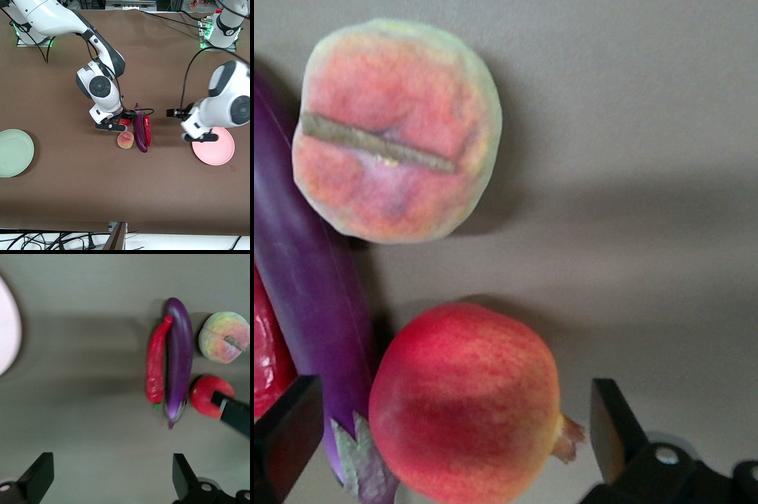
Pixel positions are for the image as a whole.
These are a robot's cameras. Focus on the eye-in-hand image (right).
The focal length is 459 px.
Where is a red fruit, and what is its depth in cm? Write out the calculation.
Location: (464, 403)
Edges: (386, 462), (550, 350)
Size in pixels = sqrt((550 - 386)^2 + (462 - 350)^2) = 199 px
Physical size ≈ 7.3 cm
Depth = focal length * physical size / size in pixels = 459 * 7.3 / 199 = 16.8 cm
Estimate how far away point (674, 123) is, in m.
0.188
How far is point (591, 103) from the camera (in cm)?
19.2
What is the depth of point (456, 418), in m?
0.154
